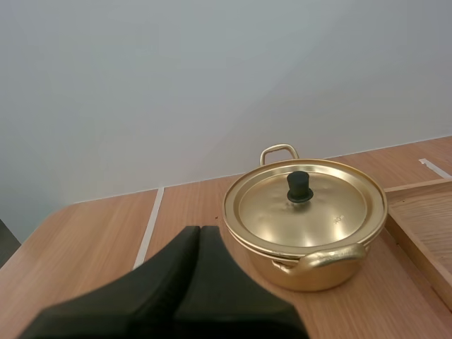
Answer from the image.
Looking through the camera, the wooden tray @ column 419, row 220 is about 0.322 m away.
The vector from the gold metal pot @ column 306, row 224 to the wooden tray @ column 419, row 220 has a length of 0.165 m.
